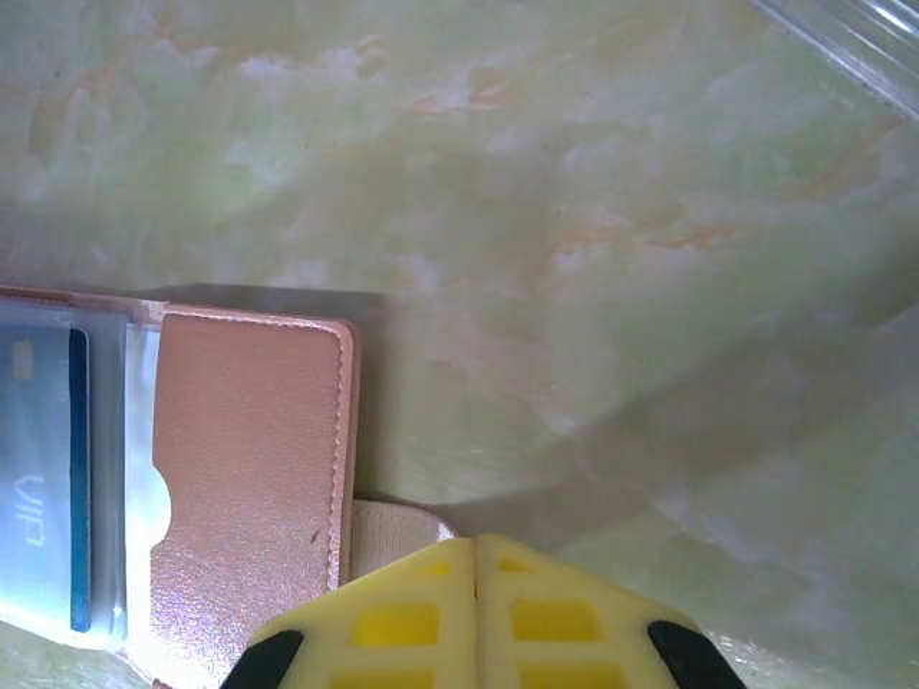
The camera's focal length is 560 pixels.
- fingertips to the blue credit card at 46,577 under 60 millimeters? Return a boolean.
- false
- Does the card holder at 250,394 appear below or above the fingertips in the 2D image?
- The card holder at 250,394 appears above the fingertips in the 2D image.
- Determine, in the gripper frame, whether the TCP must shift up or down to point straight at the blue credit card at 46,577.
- Shift down.
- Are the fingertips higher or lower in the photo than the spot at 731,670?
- The fingertips are higher in the photo.
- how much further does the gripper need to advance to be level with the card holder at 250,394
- That'd be 0.04 meters.
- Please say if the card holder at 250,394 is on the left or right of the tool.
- From what I can see, left.
